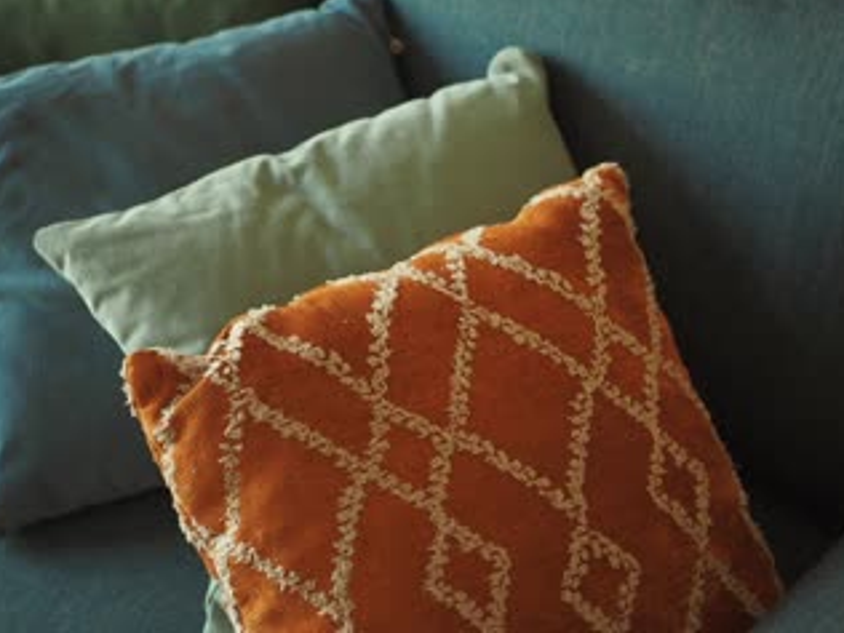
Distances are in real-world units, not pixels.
Find the distance between the point at (124,439) and the point at (714,57). Round it. -> distance from the point at (124,439) to the point at (714,57) is roughly 0.6 metres
Tell me how far into the scene the pale green pillow at (313,209) sits, measured from the camera. Round it. -> The picture puts the pale green pillow at (313,209) at a depth of 1.5 metres.
Report the depth value at the point at (599,209). Round it. -> Relative to the camera, the point at (599,209) sits at a depth of 1.4 metres.
Distance, the point at (522,273) to the pale green pillow at (313,209)? Round it. -> The point at (522,273) and the pale green pillow at (313,209) are 0.2 metres apart.
